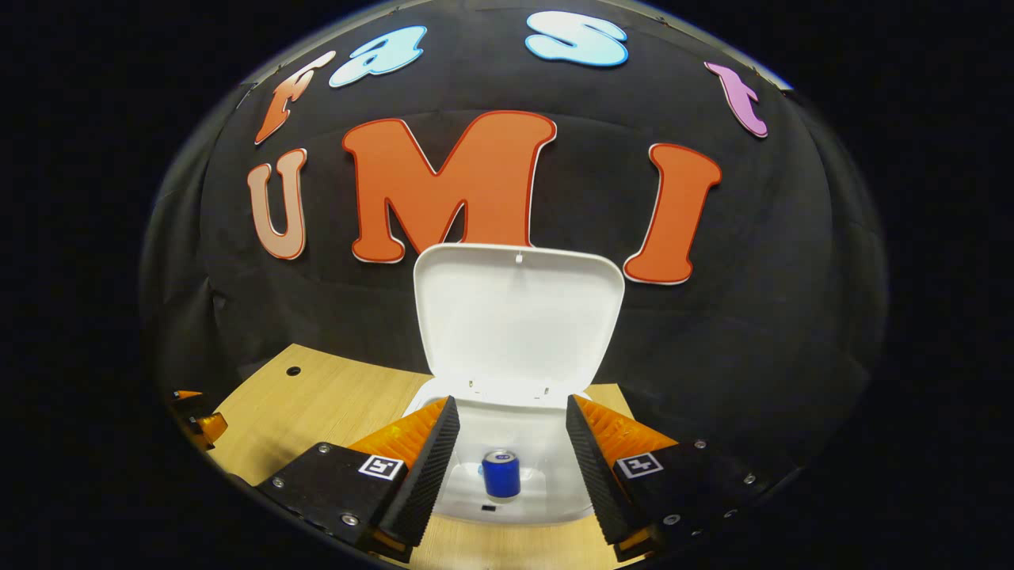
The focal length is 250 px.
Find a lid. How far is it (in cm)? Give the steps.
Pixel: (516, 303)
Edge pixels: (417, 314), (613, 327)
Apparent size = sqrt((613 - 417)^2 + (327 - 314)^2) = 196 px
Physical size ≈ 16.8 cm
Distance = focal length * physical size / apparent size = 250 * 16.8 / 196 = 21.4 cm
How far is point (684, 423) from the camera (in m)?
0.492
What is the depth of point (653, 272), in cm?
36.7
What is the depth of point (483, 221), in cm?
32.3
